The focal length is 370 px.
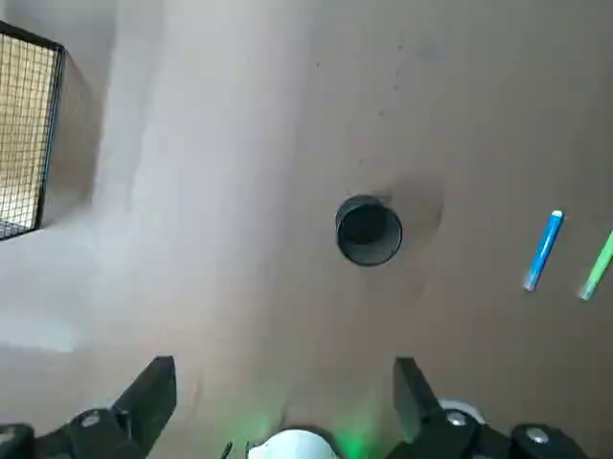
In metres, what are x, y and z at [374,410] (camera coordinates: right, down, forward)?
(0.122, 0.331, 0.679)

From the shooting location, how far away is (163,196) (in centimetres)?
60.2

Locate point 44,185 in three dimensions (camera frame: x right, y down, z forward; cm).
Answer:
(-43.3, -7.5, 60.5)

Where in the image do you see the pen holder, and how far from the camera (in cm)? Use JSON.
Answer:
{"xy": [370, 230], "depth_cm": 58.9}

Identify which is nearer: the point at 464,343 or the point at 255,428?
the point at 464,343

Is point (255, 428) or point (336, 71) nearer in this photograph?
point (336, 71)

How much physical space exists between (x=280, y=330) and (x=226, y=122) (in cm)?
35.8

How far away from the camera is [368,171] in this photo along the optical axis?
1.902 ft

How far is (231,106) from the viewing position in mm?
566

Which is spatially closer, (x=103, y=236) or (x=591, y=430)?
(x=103, y=236)

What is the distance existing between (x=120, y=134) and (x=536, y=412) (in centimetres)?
86.4

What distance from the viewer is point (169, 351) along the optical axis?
2.190ft

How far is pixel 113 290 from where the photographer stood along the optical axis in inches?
25.35

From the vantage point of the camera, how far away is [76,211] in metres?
0.61

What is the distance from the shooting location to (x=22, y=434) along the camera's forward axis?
9.2 centimetres

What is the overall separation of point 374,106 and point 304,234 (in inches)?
8.91

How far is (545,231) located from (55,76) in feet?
2.64

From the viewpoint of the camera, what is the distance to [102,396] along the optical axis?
696mm
